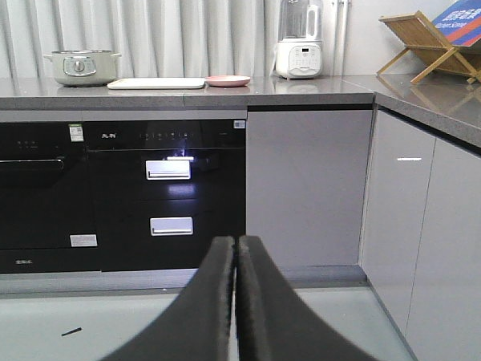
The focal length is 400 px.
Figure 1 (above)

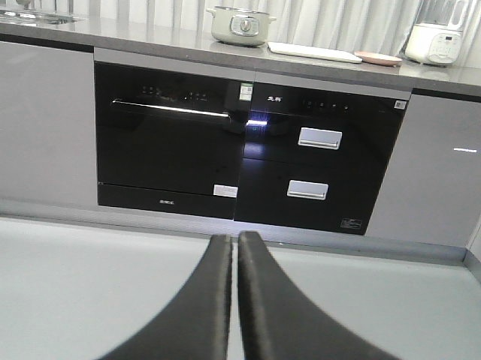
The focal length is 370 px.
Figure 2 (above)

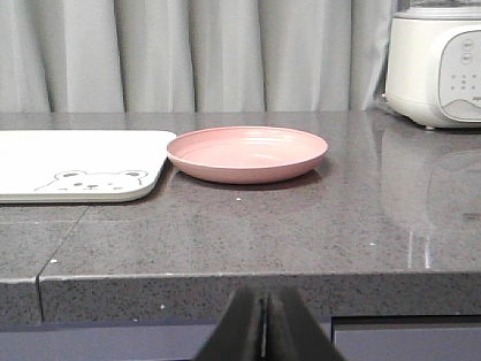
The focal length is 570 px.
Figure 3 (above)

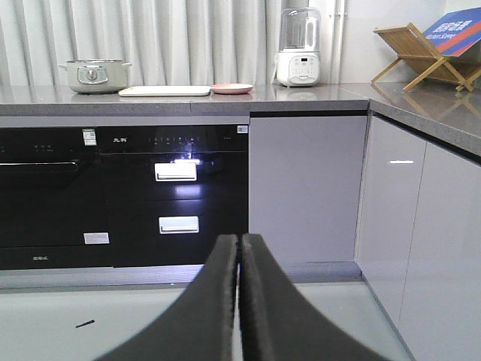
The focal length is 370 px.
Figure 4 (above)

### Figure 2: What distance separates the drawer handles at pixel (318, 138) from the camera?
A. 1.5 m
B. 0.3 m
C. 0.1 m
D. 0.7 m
A.

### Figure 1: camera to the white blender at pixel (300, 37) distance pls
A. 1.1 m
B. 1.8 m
B.

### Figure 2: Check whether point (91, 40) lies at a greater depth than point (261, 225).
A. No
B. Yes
A.

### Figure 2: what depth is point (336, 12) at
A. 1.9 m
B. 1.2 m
A.

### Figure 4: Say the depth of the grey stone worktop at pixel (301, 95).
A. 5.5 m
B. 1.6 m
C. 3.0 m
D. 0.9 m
B.

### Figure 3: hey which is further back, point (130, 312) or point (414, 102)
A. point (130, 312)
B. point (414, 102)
B.

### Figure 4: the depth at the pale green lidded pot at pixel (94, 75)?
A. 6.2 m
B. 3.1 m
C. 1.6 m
C.

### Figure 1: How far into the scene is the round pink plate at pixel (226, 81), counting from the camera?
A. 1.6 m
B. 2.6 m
A.

